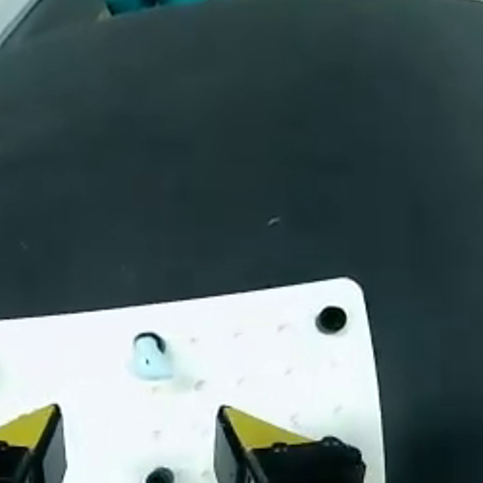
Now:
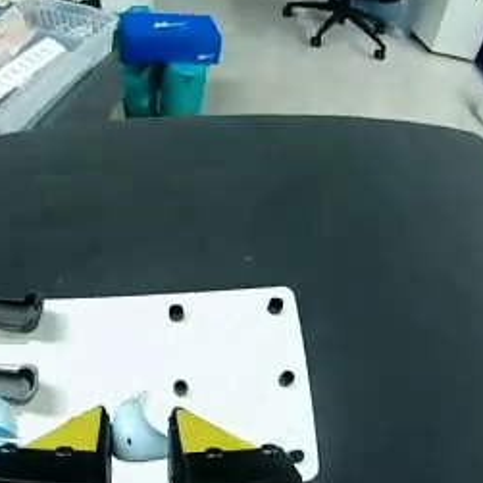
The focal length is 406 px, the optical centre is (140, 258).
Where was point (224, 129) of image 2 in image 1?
[218, 16]
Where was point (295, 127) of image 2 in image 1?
[326, 5]
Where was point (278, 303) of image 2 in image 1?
[335, 314]
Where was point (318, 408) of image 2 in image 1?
[394, 481]
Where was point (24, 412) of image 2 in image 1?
out of view
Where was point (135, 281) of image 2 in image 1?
[87, 282]
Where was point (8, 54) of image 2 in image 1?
out of view
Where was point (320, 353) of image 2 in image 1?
[402, 387]
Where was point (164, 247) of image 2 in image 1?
[132, 215]
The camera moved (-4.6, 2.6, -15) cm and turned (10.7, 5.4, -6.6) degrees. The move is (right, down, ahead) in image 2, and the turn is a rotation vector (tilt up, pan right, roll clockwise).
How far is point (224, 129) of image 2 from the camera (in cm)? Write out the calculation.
Match in image 1: (218, 16)
Lens distortion: too large to triangulate
Estimated depth ≈ 43.9 cm
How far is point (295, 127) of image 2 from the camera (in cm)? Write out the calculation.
Match in image 1: (326, 5)
Lens distortion: too large to triangulate
Estimated depth ≈ 43.4 cm
